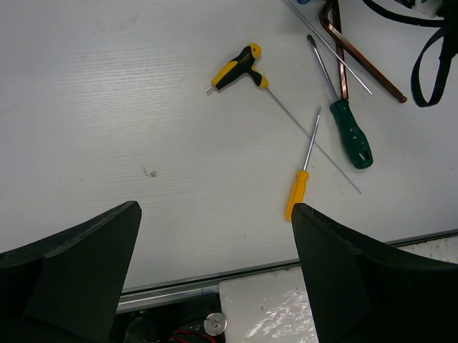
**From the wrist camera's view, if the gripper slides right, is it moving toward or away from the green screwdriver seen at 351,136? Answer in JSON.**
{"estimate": "toward"}

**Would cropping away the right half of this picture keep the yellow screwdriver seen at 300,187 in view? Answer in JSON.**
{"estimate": "no"}

